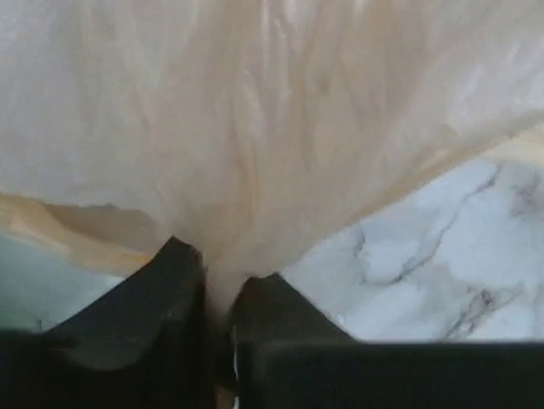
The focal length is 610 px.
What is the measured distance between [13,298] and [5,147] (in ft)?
0.163

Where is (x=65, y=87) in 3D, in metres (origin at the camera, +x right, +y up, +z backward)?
(-0.051, 0.029, -0.146)

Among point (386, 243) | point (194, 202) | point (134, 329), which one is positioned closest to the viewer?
point (134, 329)

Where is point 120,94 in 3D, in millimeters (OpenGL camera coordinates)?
(-38, 27, -148)

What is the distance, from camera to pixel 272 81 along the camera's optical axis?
0.493ft

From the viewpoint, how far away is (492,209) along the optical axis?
8.23 inches

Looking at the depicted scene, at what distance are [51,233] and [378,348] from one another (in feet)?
0.466

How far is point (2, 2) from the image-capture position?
0.135 m

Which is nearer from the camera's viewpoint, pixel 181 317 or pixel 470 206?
pixel 181 317

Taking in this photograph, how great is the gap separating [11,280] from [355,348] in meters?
0.158

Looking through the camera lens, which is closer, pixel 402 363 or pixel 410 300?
pixel 402 363

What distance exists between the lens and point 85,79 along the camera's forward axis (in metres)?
0.146

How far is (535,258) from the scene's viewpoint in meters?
0.225

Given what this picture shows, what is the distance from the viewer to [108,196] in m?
0.156

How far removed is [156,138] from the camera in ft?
0.491

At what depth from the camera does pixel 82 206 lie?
15.6cm

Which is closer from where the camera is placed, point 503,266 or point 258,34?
point 258,34

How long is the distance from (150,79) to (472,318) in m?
0.151

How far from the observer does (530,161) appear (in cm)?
19.9

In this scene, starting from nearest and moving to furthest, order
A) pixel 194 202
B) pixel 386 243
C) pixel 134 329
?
pixel 134 329
pixel 194 202
pixel 386 243

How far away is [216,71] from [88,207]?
0.167 feet

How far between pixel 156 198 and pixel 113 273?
3.0 centimetres

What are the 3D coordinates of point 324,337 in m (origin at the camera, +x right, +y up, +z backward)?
(0.007, -0.017, -0.079)
